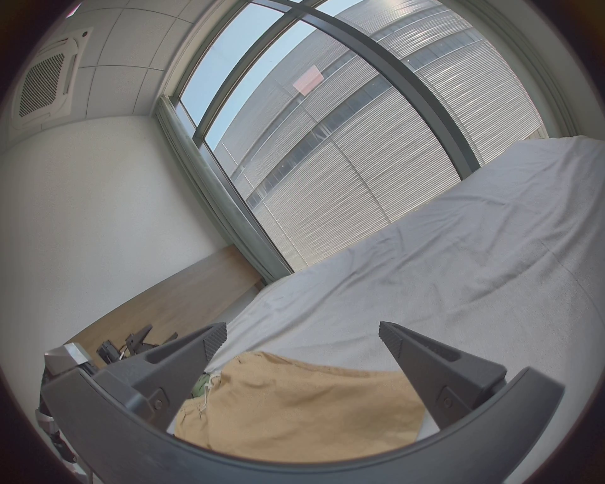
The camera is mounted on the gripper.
Tell me which of point [189, 302] and point [183, 193] is more distant from the lens. Reply in plain English.
Answer:
Point [183, 193] sits farther back.
Distance of point [315, 176] from the lens? Reply in plain English.
Answer:
Depth: 105 cm.
Estimate the depth separation of point [239, 165] relative to point [323, 268]. Reply in plain English.
Answer:
Looks like 44 cm.
Between point [379, 161] and point [189, 302], what's the distance? Reply in plain English.
Answer:
The distance is about 145 cm.
From this vantage point, how far off is point [379, 161]? Reply in plain English.
Answer:
Roughly 85 cm.
Please determine how far apart point [323, 268] and point [315, 176] are. Reply in plain English.
Answer:
Approximately 61 cm.
